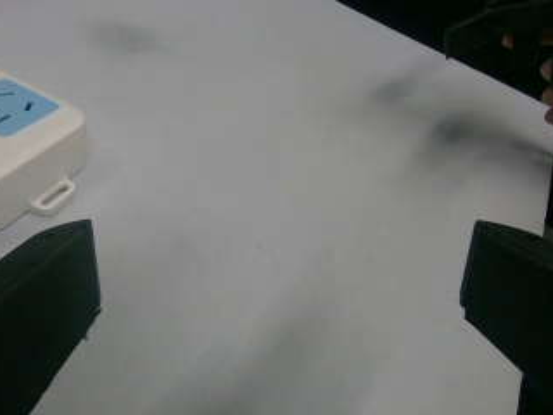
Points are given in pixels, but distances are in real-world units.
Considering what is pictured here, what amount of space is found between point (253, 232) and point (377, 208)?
0.302 ft

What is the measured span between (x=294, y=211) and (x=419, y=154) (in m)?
0.148

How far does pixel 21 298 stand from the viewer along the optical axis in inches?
2.30

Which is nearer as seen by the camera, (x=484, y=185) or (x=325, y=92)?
(x=484, y=185)

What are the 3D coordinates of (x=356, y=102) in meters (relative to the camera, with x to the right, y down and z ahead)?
(0.071, -0.094, 0.343)

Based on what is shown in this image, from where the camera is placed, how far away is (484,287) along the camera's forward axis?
8.2 centimetres

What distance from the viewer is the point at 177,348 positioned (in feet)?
0.470

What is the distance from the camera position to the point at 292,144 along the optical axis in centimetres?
26.7

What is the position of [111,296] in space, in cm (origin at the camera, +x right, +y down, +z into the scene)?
(-6.8, 3.7, 14.8)

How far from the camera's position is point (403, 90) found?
397 millimetres

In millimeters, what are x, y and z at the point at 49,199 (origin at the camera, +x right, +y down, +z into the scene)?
(-106, -4, 166)

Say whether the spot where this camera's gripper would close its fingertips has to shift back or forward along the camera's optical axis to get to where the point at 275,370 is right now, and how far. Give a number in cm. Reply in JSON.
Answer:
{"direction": "forward", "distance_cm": 3.7}

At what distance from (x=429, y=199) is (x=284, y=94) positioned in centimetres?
14.1

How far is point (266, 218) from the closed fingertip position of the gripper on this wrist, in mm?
94

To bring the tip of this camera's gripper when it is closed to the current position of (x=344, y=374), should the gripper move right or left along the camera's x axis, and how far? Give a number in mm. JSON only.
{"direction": "right", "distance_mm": 28}

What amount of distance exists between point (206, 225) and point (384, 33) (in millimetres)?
444

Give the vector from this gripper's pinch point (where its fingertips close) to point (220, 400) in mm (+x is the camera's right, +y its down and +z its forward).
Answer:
(-21, 63, 22)

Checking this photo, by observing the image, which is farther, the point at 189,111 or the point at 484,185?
the point at 484,185

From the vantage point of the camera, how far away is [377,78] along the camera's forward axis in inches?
15.68

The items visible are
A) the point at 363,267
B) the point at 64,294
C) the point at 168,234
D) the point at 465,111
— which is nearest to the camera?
the point at 64,294

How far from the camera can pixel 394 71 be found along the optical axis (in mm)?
425

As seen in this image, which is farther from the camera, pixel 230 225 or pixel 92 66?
pixel 92 66

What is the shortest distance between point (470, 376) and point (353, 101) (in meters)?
0.241

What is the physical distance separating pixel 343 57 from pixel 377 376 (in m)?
0.340

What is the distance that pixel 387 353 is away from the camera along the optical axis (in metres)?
0.174

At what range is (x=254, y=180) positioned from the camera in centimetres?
22.7

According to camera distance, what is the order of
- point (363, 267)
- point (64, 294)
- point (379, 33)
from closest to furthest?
point (64, 294), point (363, 267), point (379, 33)
